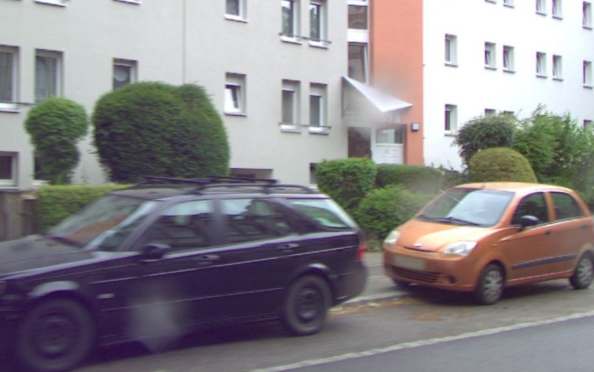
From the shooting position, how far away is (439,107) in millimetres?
27281

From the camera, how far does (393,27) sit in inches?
913

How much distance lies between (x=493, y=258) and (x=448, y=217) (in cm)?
75

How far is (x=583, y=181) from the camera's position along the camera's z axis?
25445 millimetres

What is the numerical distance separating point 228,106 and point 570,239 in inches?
442

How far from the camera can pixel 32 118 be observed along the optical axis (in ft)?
41.4

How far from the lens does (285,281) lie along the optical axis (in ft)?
22.1

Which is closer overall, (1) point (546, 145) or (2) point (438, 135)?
(1) point (546, 145)

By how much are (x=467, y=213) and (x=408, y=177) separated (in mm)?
9177

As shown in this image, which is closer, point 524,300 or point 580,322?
point 580,322

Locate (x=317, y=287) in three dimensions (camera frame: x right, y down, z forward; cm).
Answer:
(18, 100, 695)

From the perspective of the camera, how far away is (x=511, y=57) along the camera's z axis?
30.5 meters

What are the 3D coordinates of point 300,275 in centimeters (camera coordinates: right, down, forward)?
(1, 87, 687)

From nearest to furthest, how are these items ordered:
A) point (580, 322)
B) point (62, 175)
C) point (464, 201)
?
1. point (580, 322)
2. point (464, 201)
3. point (62, 175)

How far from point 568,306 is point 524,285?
2071mm

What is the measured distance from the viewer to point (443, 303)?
8841mm

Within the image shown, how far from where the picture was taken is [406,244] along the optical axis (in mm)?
9204

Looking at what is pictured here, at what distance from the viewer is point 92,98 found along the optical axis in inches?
651

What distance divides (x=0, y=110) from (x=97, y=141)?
3357 mm

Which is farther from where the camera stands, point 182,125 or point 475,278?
point 182,125

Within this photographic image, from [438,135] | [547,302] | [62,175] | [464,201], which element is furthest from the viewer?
[438,135]

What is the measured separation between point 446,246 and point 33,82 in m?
11.4

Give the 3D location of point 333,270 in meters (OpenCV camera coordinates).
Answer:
(0.36, 0.86, 7.34)
